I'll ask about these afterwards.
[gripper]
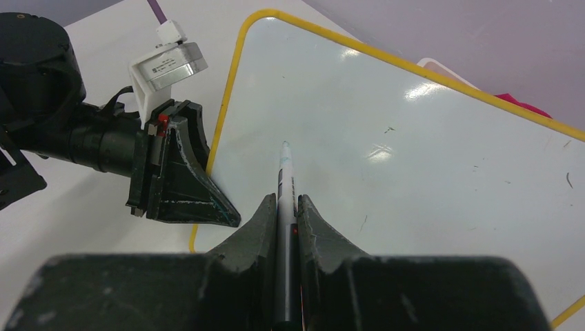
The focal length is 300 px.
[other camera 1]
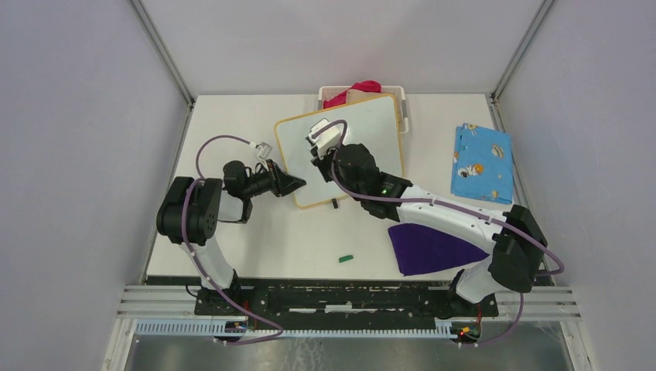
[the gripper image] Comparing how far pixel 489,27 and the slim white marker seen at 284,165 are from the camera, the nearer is the slim white marker seen at 284,165.
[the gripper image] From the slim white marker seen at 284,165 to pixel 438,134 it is 121 millimetres.
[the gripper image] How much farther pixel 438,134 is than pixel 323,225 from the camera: 114 millimetres.
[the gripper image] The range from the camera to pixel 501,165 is 206 millimetres.
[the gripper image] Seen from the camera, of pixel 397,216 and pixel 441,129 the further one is pixel 397,216.
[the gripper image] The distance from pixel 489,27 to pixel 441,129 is 352 millimetres.
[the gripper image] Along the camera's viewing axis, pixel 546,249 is 211 millimetres out.
